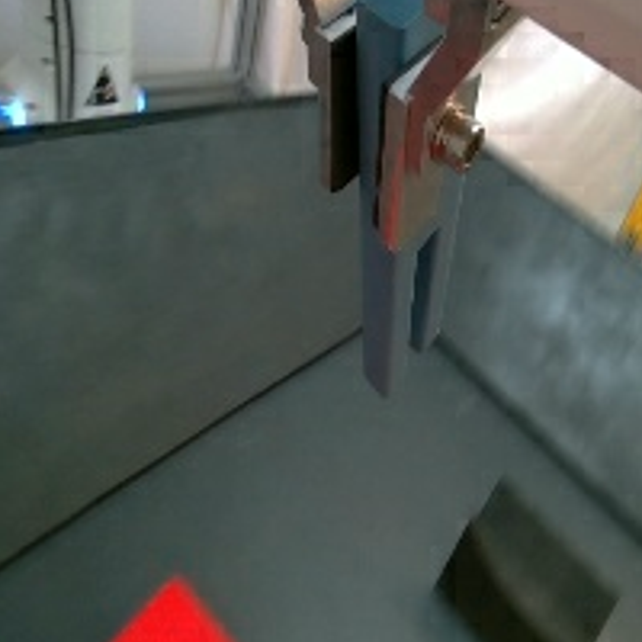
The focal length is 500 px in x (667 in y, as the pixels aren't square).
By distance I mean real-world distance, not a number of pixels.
**Question:** Distance between pixel column 65, row 107 and pixel column 85, row 1 please
**Answer:** 9.1cm

**Question:** What depth does the camera see pixel column 312, row 306 at?
**Answer:** 55.2cm

**Question:** Please tell me the depth of pixel column 261, row 149 as seen from the camera.
**Answer:** 51.3cm

